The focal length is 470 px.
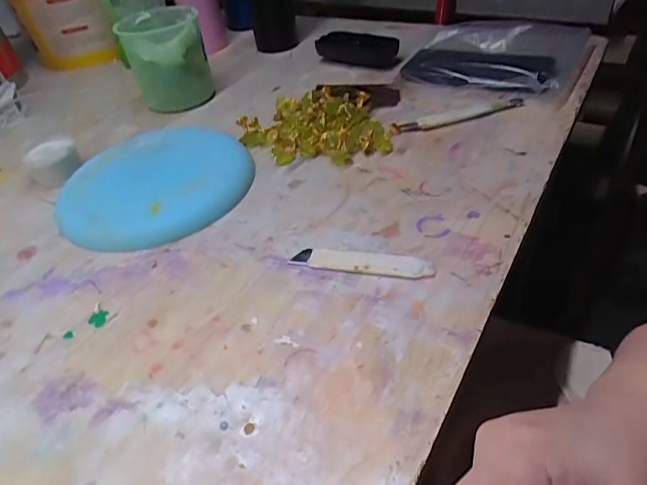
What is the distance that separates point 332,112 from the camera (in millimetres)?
504

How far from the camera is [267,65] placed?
720 millimetres

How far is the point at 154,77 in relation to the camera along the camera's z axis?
56.1 centimetres

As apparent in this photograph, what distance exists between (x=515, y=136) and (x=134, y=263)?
0.365 metres

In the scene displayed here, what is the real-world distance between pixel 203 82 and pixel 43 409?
1.409 feet

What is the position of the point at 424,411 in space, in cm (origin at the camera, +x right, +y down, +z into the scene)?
(5.5, 9.2, 25.5)

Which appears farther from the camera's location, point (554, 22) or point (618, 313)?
point (618, 313)

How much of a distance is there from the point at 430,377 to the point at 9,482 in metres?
0.236

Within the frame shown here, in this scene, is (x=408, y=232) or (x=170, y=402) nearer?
(x=170, y=402)

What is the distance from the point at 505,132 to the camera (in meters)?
0.461

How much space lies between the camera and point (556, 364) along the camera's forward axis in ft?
1.371

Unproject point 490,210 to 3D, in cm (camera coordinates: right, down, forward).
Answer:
(13.3, -2.6, 37.6)

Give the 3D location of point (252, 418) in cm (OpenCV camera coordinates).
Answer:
(-4.0, 9.9, 26.4)

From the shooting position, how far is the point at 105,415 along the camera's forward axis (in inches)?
10.88

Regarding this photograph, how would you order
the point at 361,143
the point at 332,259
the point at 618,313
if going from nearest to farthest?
the point at 332,259, the point at 361,143, the point at 618,313

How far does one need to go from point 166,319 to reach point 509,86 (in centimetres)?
41.9

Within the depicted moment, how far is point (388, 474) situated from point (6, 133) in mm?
600

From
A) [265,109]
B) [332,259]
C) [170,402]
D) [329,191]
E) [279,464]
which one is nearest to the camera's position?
[279,464]

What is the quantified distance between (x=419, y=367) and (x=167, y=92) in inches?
18.09

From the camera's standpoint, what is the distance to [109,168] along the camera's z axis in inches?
18.65

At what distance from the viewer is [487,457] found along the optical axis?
18.3 cm

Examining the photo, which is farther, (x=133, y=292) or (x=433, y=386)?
(x=133, y=292)

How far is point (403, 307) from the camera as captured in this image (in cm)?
31.0
